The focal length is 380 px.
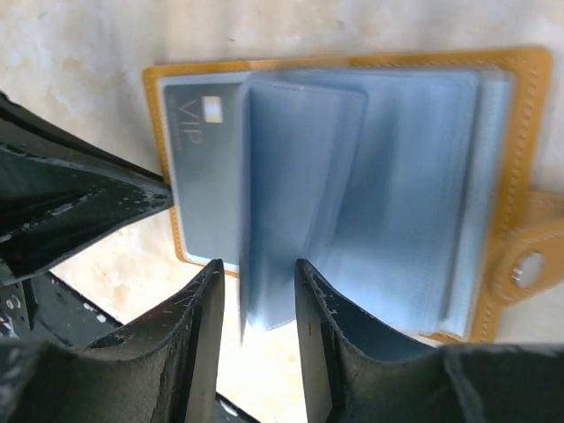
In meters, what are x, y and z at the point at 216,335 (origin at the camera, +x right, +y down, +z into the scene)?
(-0.020, 0.038, 0.117)

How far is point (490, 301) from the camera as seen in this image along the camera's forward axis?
13.5 centimetres

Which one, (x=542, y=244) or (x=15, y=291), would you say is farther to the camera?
(x=15, y=291)

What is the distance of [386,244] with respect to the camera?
138mm

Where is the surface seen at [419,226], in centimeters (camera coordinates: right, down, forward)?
(4.7, 0.5, 13.1)

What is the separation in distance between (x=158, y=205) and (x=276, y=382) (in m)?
0.118

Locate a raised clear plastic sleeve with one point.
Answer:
(289, 176)

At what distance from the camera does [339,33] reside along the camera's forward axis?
13.5 cm

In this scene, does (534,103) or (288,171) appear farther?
(288,171)

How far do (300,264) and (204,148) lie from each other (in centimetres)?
7.1

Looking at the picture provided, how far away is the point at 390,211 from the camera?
5.27 inches

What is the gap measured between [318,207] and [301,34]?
6.5 cm

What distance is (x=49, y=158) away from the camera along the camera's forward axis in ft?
0.479

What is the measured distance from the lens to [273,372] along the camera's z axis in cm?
21.2

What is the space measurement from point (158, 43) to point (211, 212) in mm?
84

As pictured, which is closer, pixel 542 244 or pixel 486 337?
pixel 542 244

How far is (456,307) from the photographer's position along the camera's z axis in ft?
0.452

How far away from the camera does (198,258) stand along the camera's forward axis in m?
0.196
